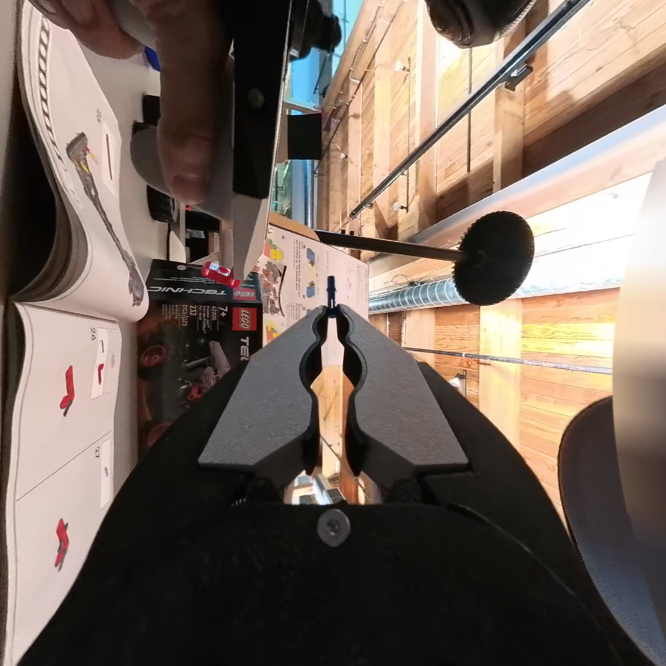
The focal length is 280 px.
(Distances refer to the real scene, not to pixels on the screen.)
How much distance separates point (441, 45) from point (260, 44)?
5324mm

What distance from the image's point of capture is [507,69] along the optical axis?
2420mm

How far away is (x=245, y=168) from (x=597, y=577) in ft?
1.22

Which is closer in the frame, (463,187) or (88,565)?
(88,565)

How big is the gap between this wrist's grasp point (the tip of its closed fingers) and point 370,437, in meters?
0.09

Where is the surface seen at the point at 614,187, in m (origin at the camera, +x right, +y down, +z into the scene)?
(1.631, -0.846, 1.621)

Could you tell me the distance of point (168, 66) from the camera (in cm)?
9.1

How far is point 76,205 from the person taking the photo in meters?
0.15

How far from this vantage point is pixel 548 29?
210.1 cm

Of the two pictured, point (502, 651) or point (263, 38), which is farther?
point (263, 38)

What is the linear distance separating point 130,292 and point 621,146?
222.5 cm

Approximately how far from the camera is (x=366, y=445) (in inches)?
2.72

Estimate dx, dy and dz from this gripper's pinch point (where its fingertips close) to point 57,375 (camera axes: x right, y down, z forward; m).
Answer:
(-0.166, 0.040, 0.015)

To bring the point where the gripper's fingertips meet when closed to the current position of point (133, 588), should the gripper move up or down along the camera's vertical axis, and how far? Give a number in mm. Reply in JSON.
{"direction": "down", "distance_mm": 53}

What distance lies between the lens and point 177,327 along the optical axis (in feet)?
1.09

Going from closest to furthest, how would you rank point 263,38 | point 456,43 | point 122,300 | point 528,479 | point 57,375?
point 528,479, point 263,38, point 456,43, point 57,375, point 122,300

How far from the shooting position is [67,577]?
184 millimetres

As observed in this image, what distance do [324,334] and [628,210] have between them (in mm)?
2293

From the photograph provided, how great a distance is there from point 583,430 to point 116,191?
443 millimetres

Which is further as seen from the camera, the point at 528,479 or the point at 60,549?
the point at 60,549

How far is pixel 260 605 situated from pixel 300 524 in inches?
0.46

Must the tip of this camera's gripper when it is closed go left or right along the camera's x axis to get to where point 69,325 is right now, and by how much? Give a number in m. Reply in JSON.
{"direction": "left", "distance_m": 0.167}

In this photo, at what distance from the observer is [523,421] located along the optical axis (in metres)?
2.68

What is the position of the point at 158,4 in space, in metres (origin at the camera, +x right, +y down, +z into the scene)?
(-0.050, -0.095, 0.081)

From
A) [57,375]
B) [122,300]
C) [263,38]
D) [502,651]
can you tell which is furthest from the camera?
[122,300]

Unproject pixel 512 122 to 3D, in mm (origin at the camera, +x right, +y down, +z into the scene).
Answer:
(1713, -2015, 2672)

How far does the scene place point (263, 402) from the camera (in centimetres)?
7.9
